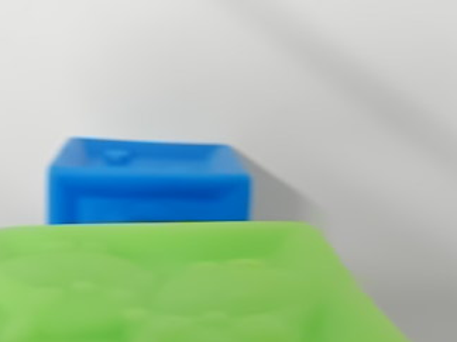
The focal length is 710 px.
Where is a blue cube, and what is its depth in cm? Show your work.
Location: (103, 180)
Endpoints: (50, 180), (250, 180)
Apparent span = 250 - 50 = 200 px
Physical span: about 5.1 cm
Distance = focal length * physical span / apparent span = 710 * 5.1 / 200 = 18.1 cm
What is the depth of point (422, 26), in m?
0.22
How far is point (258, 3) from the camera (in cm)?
21.8
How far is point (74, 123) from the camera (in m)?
0.23
